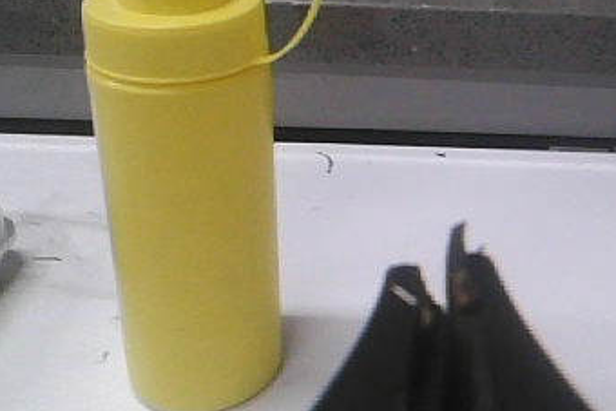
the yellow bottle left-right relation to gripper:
Left.
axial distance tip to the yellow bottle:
18 cm.
